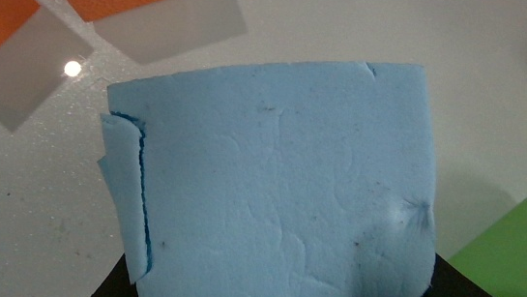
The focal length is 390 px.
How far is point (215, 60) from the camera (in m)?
0.204
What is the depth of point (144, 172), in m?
0.067
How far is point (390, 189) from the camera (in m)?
0.067
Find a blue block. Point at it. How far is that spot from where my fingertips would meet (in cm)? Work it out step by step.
Where the fingertips would meet: at (251, 180), depth ≈ 10.2 cm
Blue block: at (272, 186), depth ≈ 6.6 cm
Ahead = object depth - fingertip depth = 6.6 - 10.2 = -3.6 cm
Right of the fingertips ≈ 0.1 cm
Down from the fingertips ≈ -0.6 cm
Total distance = √(ahead² + right² + down²) = √((-3.6)² + 0.1² + (-0.6)²) = 3.7 cm
